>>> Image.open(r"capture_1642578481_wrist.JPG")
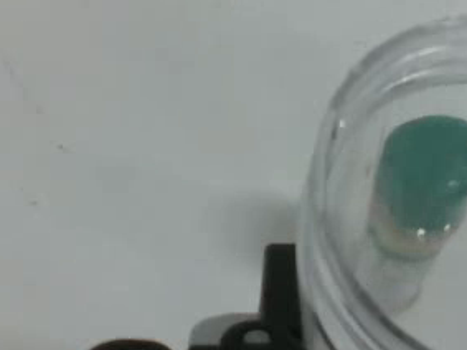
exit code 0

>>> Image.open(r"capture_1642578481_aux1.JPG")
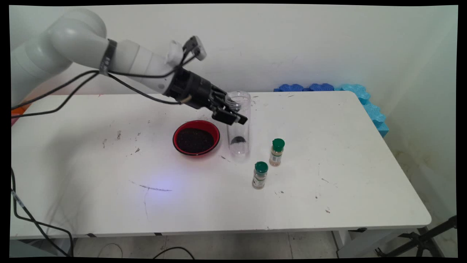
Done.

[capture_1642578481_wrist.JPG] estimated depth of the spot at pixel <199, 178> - 436 mm.
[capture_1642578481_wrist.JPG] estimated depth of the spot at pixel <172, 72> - 467 mm.
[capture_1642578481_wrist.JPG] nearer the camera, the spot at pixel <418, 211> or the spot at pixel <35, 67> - The spot at pixel <418, 211>.
